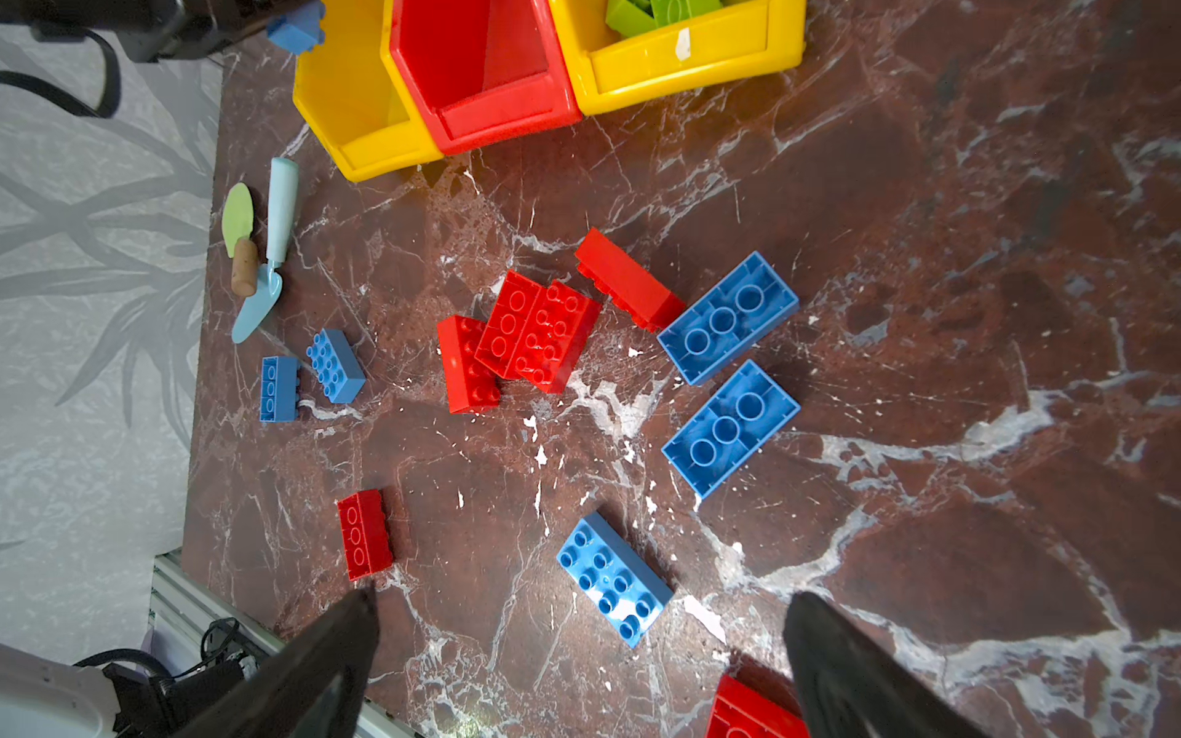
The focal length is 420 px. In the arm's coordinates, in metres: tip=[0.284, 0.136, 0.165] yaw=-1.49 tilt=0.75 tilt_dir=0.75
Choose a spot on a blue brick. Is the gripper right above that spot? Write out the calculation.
Blue brick: pixel (748, 303)
Where the gripper would land: (721, 497)
Error right in the image ≈ 0.020 m
Error up in the image ≈ 0.096 m
Image right, in the arm's axes = (cos(yaw), sin(yaw)) = (cos(-1.49), sin(-1.49)) = (0.081, -0.997)
Image up, in the arm's axes = (-sin(yaw), cos(yaw)) = (0.997, 0.081)
Move = error right * image right + error up * image up = 0.020 * (0.081, -0.997) + 0.096 * (0.997, 0.081) = (0.097, -0.012) m
Goal = tip + move = (0.284, 0.136) + (0.097, -0.012) = (0.381, 0.124) m
Distance to move = sqrt(0.097^2 + (-0.012)^2) = 0.098 m
Lined up (within 0.02 m)? 0.098 >= 0.02, so no
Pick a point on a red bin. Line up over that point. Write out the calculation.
Red bin: pixel (477, 52)
Where the gripper would land: (721, 497)
Error right in the image ≈ -0.171 m
Error up in the image ≈ 0.305 m
Image right, in the arm's axes = (cos(yaw), sin(yaw)) = (cos(-1.49), sin(-1.49)) = (0.081, -0.997)
Image up, in the arm's axes = (-sin(yaw), cos(yaw)) = (0.997, 0.081)
Move = error right * image right + error up * image up = -0.171 * (0.081, -0.997) + 0.305 * (0.997, 0.081) = (0.290, 0.195) m
Goal = tip + move = (0.284, 0.136) + (0.290, 0.195) = (0.574, 0.331) m
Distance to move = sqrt(0.290^2 + 0.195^2) = 0.349 m
Lined up already (within 0.02 m)? 0.349 >= 0.02, so no
